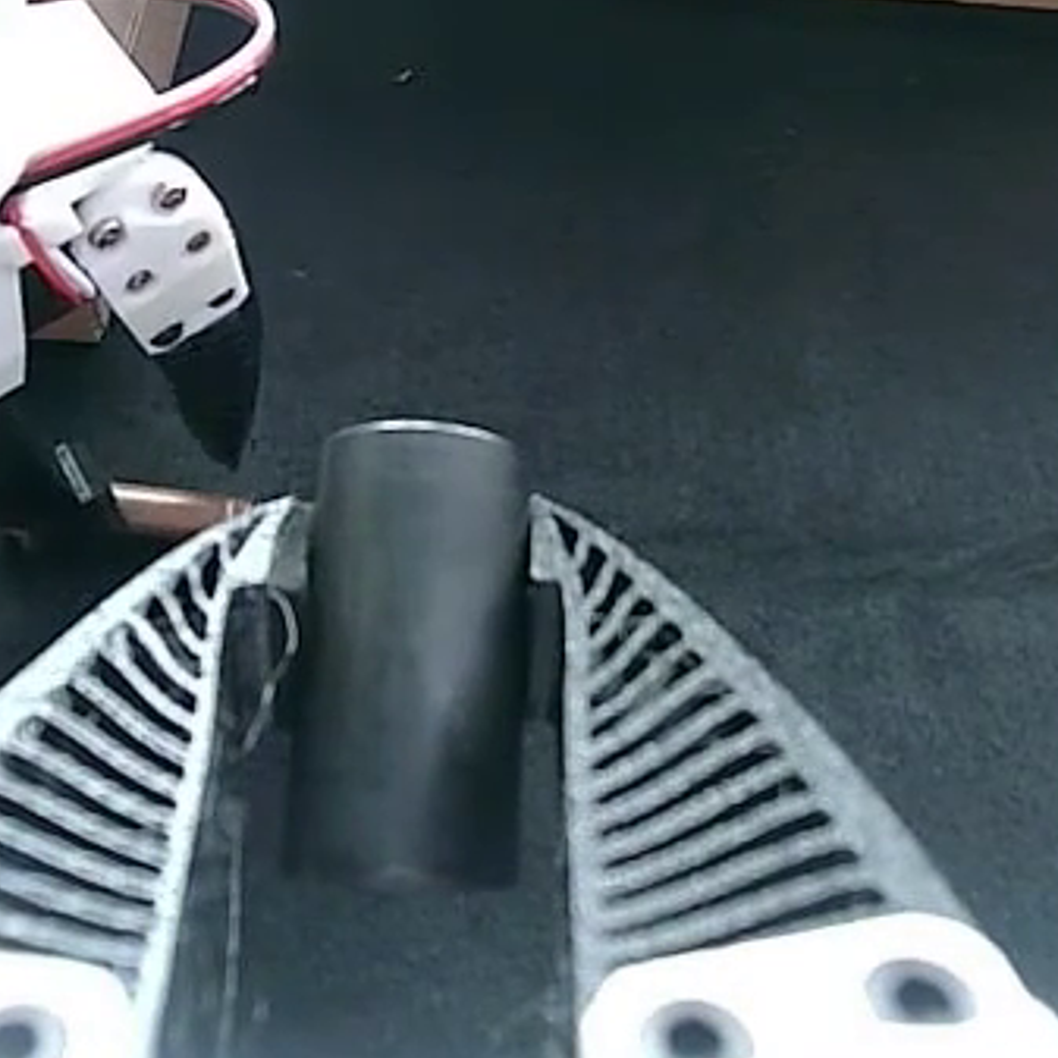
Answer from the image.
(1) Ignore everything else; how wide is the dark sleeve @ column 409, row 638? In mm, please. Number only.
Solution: 20
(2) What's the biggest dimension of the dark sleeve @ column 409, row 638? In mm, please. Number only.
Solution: 39
